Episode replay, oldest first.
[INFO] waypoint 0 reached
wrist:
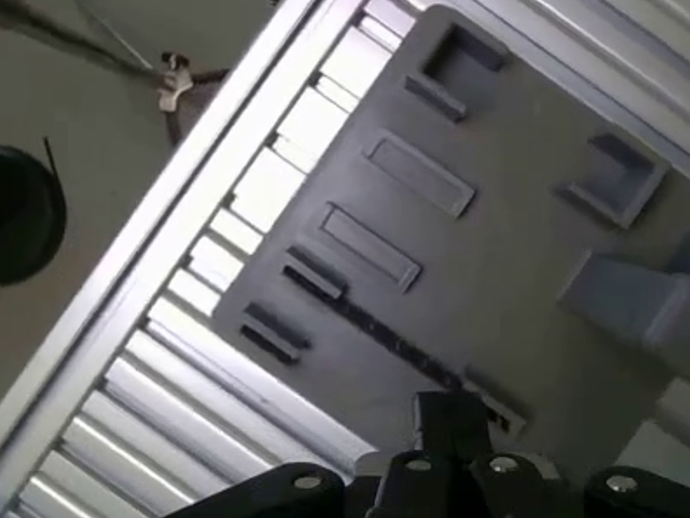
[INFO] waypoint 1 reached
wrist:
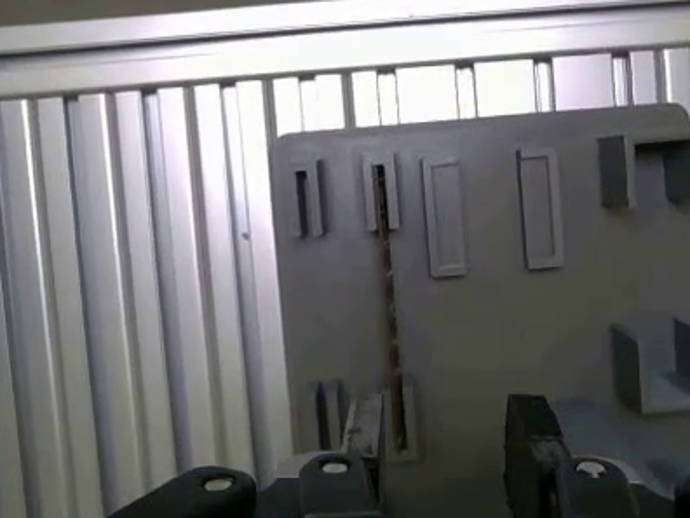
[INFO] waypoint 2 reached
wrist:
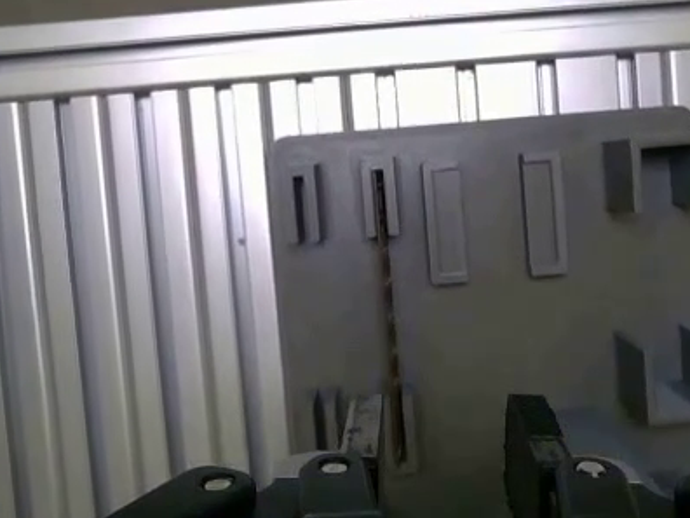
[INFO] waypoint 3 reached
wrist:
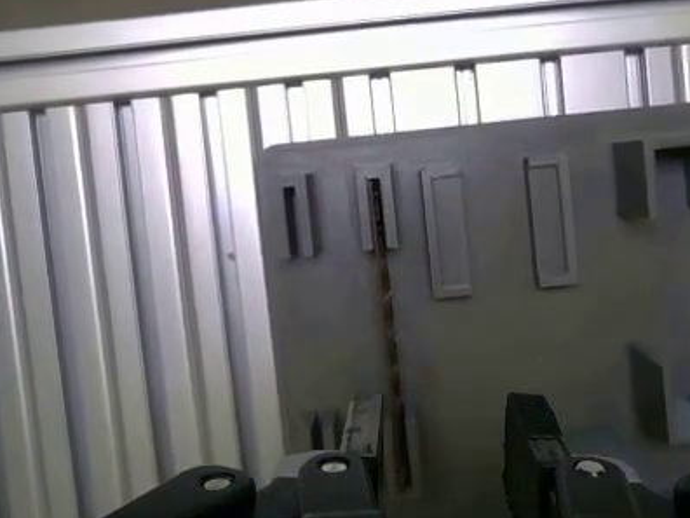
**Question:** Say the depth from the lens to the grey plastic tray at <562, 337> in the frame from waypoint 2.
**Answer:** About 0.332 meters from the camera.

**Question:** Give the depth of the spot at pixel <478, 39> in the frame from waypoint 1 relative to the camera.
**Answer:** 0.333 meters or so.

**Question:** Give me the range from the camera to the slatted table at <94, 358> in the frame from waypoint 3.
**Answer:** Somewhere near 0.333 meters.

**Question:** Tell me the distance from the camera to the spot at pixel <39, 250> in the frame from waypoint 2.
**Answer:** Close to 0.349 meters.

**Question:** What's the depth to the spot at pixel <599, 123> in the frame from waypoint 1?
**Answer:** 0.327 meters from the camera.

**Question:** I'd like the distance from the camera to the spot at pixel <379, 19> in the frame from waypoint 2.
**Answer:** Around 0.327 meters.

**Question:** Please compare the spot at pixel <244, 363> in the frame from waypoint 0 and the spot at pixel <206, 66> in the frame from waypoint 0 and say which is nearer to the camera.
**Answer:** That would be the spot at pixel <244, 363> in the frame from waypoint 0.

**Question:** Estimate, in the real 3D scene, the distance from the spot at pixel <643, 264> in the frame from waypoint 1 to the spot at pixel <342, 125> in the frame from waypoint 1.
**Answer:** Around 0.165 meters.

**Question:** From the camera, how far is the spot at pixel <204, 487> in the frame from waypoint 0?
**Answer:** It's roughly 0.380 meters from the lens.

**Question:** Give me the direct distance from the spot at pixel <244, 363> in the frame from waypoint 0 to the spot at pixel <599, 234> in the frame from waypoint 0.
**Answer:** About 0.197 meters, straight-line.

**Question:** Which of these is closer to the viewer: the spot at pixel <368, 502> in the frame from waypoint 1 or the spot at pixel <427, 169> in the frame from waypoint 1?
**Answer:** The spot at pixel <368, 502> in the frame from waypoint 1, I think.

